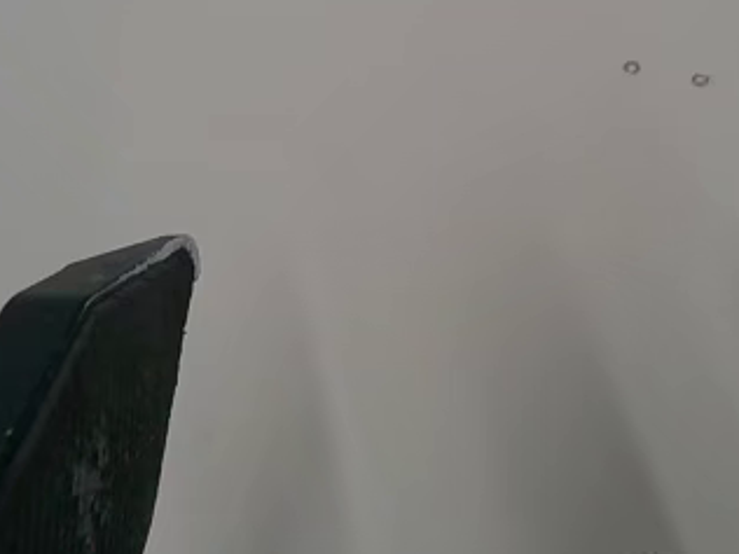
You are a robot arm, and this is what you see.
what's the real distance the spot at (x=576, y=218) to the spot at (x=592, y=400)
(Unit: meters) -> roughly 0.033 m
Out of the spot at (x=719, y=78) and the spot at (x=592, y=400), which is closer in? -> It's the spot at (x=592, y=400).
How far is the spot at (x=50, y=442) from me, looking through this camera in meters? -> Close to 0.067 m.
The spot at (x=87, y=464) — depth in meters? -> Approximately 0.073 m.
How distant is the spot at (x=719, y=78) from the spot at (x=50, y=442) in meters? -> Approximately 0.145 m.
Please tell me the depth of the spot at (x=576, y=218) as seen from the camera. (Unit: meters) -> That's 0.156 m.
Which of the spot at (x=574, y=195) and the spot at (x=125, y=347) is at the greater distance from the camera? -> The spot at (x=574, y=195).
Say how far the spot at (x=125, y=347) is from the spot at (x=87, y=464). (Unit: meters) -> Around 0.011 m, point to point.
